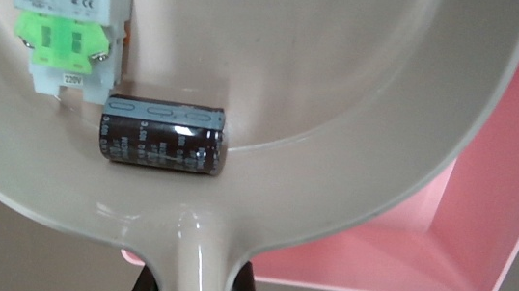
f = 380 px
the dark brown-red block at pixel (162, 134) how wide
Options: 1.2 inches | 0.7 inches | 2.1 inches
Answer: 1.2 inches
Length of the straight line joining the beige dustpan at pixel (314, 34) and the pink bin at pixel (411, 246)?
Options: 11.9 inches | 5.6 inches
Answer: 11.9 inches
What length does the dark brown-red block at pixel (162, 134) have?
Options: 1.2 inches | 4.0 inches | 7.4 inches | 2.2 inches
Answer: 2.2 inches
What distance separates the dark brown-red block at pixel (162, 134) from the camera?
Options: 12.3 inches | 6.6 inches
Answer: 6.6 inches
